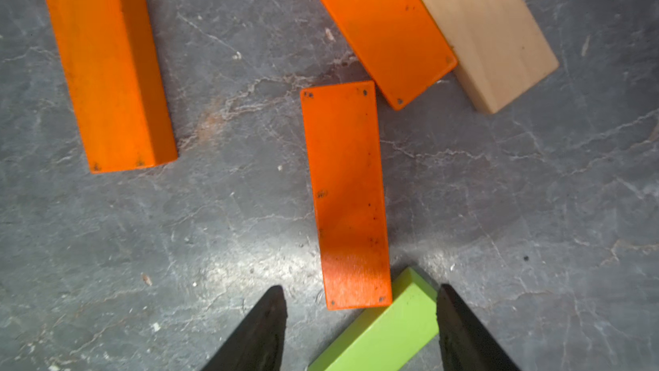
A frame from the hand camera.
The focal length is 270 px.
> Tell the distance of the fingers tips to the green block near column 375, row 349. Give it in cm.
The gap from the gripper tips to the green block near column 375, row 349 is around 4.5 centimetres.
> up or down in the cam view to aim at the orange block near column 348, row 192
For pointing at the orange block near column 348, row 192, the required shift in the wrist image is up.
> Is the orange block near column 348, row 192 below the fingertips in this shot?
No.
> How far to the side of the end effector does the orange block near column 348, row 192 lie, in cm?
The lateral move that lines the hand up with the orange block near column 348, row 192 is 0.6 centimetres to the left.
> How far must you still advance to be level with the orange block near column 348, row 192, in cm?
The forward distance from the fingertips along the tool axis to the orange block near column 348, row 192 is 3.0 centimetres.
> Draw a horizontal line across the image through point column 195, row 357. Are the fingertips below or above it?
In the image, the fingertips are above point column 195, row 357.
